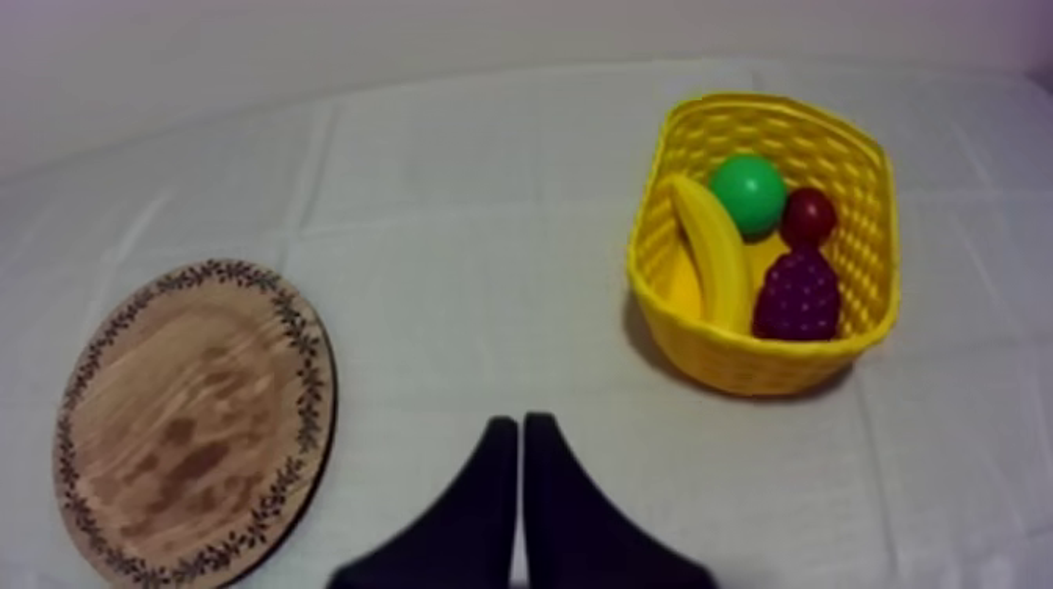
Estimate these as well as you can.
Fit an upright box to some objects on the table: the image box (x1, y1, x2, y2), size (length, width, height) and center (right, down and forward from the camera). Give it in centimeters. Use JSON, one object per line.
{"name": "yellow woven basket", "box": [627, 94, 899, 396], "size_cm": [22.6, 18.3, 10.4], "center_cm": [17.3, -3.6, 41.9]}

